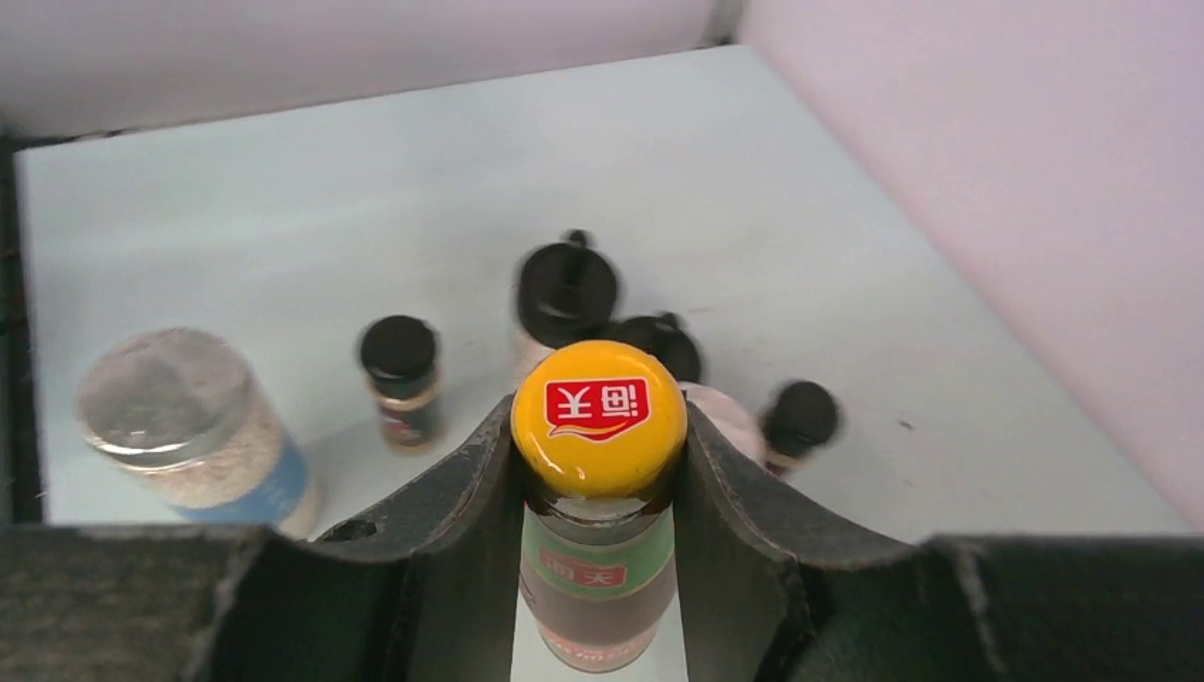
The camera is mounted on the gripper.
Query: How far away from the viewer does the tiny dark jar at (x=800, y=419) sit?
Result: Approximately 333 mm
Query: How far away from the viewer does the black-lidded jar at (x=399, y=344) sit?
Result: Approximately 313 mm
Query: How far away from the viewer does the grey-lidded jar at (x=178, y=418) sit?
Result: Approximately 230 mm
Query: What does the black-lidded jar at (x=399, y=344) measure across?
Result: Approximately 33 mm
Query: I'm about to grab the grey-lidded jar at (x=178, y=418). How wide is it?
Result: Approximately 62 mm
